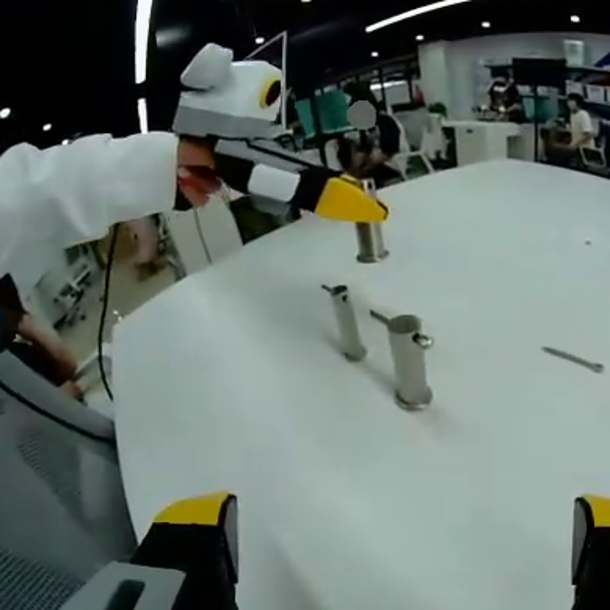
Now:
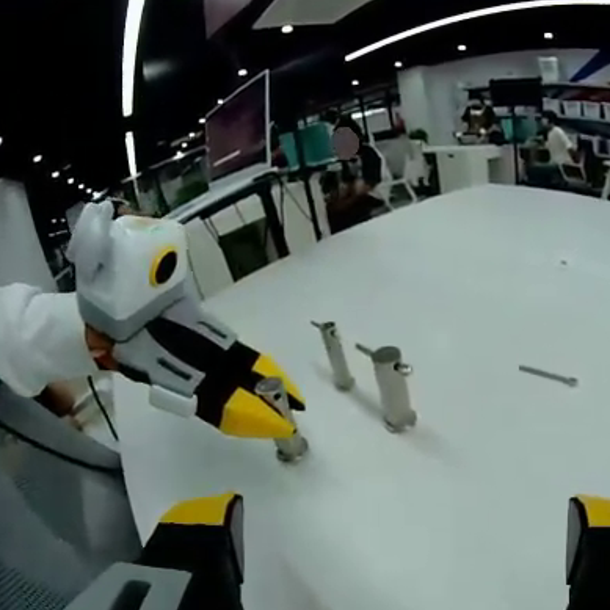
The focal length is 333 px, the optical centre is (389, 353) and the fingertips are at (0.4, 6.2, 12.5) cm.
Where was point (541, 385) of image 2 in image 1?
[562, 368]
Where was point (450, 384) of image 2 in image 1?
[469, 360]
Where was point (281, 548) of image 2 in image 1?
[278, 531]
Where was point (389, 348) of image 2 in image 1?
[408, 317]
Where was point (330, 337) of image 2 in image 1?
[341, 303]
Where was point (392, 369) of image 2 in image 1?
[411, 340]
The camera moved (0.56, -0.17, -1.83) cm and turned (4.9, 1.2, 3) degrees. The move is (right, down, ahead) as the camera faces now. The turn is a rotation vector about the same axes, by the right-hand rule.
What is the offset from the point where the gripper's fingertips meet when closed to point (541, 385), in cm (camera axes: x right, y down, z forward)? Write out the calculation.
Match in image 1: (562, 368)
Lens distortion: too large to triangulate
Estimated depth: about 25.3 cm
Right of the camera: about 12.4 cm
Down from the camera: about 2.6 cm
Offset = (right, down, depth) - fingertips = (12.4, 2.6, 25.3) - (0.4, 6.2, 12.5) = (12.0, -3.6, 12.8) cm
Would the fingertips close on that exact spot? no
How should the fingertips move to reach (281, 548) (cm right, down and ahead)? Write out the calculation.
Match in image 1: (278, 531)
Lens distortion: too large to triangulate
Estimated depth: about 17.6 cm
Right of the camera: about -6.8 cm
Down from the camera: about 12.3 cm
Offset = (right, down, depth) - fingertips = (-6.8, 12.3, 17.6) - (0.4, 6.2, 12.5) = (-7.2, 6.1, 5.1) cm
Would the fingertips close on that exact spot? no
